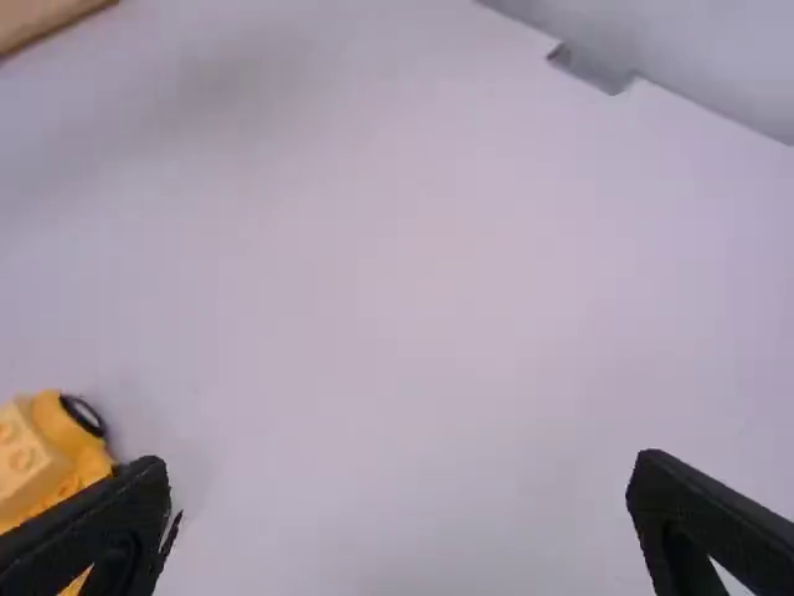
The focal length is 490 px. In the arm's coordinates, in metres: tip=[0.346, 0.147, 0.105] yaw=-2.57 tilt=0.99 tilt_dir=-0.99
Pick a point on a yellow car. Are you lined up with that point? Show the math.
Yellow car: at (53, 447)
Where the gripper would land if lowered straight down: (409, 543)
Error right in the image ~ -0.154 m
Error up in the image ~ 0.035 m
Image right, in the arm's axes = (cos(yaw), sin(yaw)) = (cos(-2.57), sin(-2.57)) = (-0.841, -0.541)
Image up, in the arm's axes = (-sin(yaw), cos(yaw)) = (0.541, -0.841)
Move = error right * image right + error up * image up = -0.154 * (-0.841, -0.541) + 0.035 * (0.541, -0.841) = (0.148, 0.054) m
Goal = tip + move = (0.346, 0.147) + (0.148, 0.054) = (0.494, 0.201) m
Length of the move = sqrt(0.148**2 + 0.054**2) = 0.158 m
Lined up (within 0.02 m)? 0.158 >= 0.02, so no
